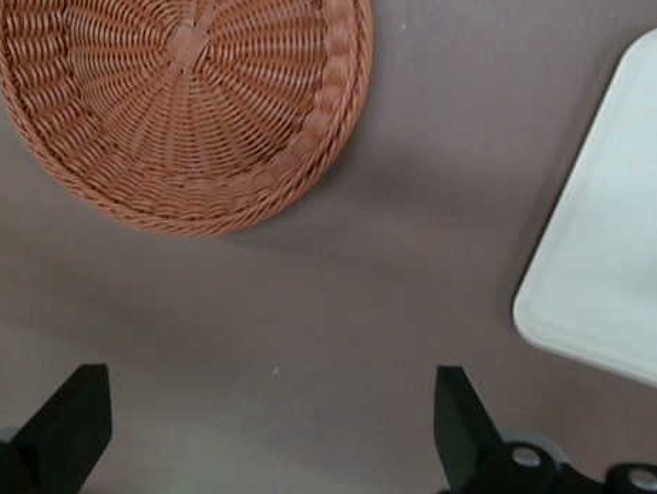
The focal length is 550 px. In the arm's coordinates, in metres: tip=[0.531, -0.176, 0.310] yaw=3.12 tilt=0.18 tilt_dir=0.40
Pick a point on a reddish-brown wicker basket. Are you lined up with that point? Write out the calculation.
Reddish-brown wicker basket: at (179, 9)
Where the gripper would land: (361, 171)
Gap right in the picture ≈ -0.143 m
Gap up in the picture ≈ 0.131 m
Picture right, in the arm's axes = (cos(yaw), sin(yaw)) = (cos(3.12), sin(3.12)) = (-1.000, 0.022)
Picture up, in the arm's axes = (-sin(yaw), cos(yaw)) = (-0.022, -1.000)
Move = gap right × picture right + gap up × picture up = -0.143 × (-1.000, 0.022) + 0.131 × (-0.022, -1.000) = (0.140, -0.134) m
Target = tip + move = (0.531, -0.176) + (0.140, -0.134) = (0.671, -0.310) m
Length of the move = √(0.140² + (-0.134)²) = 0.194 m
Lined up (within 0.02 m)? 0.194 ≥ 0.02, so no
